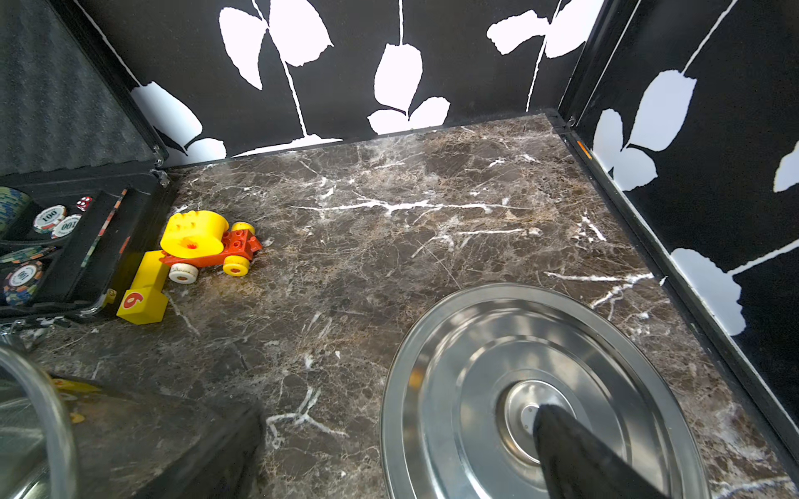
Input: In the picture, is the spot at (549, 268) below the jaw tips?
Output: No.
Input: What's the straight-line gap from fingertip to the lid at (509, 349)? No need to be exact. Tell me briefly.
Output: Distance from the fingertips to the lid at (509, 349): 21 cm.
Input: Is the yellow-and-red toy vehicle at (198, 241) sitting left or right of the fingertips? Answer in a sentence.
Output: To center on the yellow-and-red toy vehicle at (198, 241), the arm must translate left.
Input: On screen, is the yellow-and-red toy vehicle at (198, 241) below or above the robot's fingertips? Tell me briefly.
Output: In the image, the yellow-and-red toy vehicle at (198, 241) is above the robot's fingertips.
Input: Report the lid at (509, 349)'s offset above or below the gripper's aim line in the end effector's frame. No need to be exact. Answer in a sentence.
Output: The up/down move of the end effector in its own frame that lines it up with the lid at (509, 349) is 11 cm down.
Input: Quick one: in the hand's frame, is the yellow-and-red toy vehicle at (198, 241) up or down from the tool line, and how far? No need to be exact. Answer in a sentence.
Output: The gripper's vertical error to the yellow-and-red toy vehicle at (198, 241), expressed in its own frame, is 4 cm down.
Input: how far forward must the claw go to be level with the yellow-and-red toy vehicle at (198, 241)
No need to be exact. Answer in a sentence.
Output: The fingertips would come level with the yellow-and-red toy vehicle at (198, 241) after a forward move of 22 cm.
